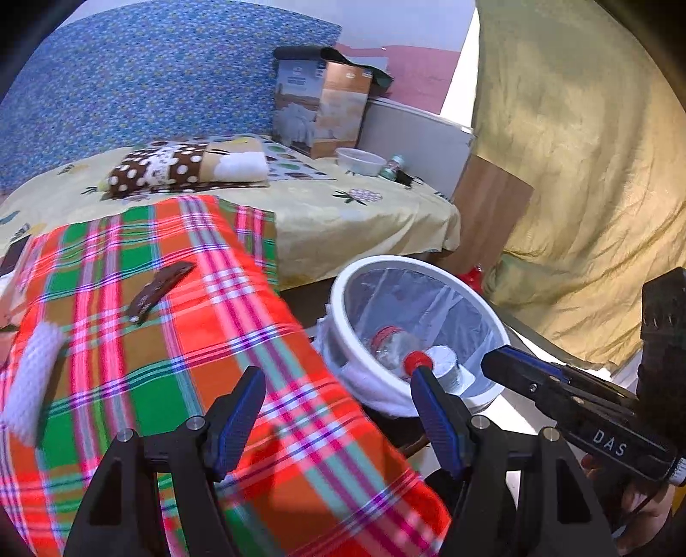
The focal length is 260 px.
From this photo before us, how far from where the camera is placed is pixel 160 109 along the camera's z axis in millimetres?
767

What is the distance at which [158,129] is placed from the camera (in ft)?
2.74

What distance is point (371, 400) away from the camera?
22.0 cm

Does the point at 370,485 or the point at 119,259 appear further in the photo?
the point at 119,259

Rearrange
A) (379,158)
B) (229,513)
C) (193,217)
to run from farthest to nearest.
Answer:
1. (379,158)
2. (193,217)
3. (229,513)

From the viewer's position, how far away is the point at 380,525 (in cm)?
12.3

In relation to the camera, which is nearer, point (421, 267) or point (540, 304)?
point (421, 267)

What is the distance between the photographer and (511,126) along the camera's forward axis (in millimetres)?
703

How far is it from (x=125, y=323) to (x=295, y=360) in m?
0.16

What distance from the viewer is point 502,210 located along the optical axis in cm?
83.7

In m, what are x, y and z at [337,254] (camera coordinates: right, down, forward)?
(-0.007, -0.124, 0.701)

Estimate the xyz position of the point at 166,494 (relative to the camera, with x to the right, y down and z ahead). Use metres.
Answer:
(-0.106, 0.118, 0.102)

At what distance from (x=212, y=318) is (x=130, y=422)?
0.12 metres

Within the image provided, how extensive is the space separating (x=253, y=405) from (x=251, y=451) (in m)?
0.08

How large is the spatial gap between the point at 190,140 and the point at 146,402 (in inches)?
50.99

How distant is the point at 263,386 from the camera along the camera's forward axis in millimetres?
112

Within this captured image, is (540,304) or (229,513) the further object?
(540,304)

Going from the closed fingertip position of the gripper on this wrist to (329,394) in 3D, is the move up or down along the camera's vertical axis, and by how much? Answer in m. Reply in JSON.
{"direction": "down", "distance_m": 0.037}

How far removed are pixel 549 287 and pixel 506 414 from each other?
0.53m

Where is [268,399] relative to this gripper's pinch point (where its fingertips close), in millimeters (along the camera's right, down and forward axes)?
(-52, 37, 49)

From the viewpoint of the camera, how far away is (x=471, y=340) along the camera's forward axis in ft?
1.19

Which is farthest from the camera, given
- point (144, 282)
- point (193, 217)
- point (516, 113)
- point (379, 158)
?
point (379, 158)

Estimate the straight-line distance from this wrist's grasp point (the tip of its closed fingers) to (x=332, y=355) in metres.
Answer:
0.15

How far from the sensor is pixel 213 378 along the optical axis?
176mm

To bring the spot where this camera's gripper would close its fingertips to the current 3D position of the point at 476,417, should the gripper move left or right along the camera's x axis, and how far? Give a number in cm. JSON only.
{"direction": "right", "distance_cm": 4.6}

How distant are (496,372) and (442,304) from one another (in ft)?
0.89

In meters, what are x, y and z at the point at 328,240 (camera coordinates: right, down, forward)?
(-0.030, -0.153, 0.651)
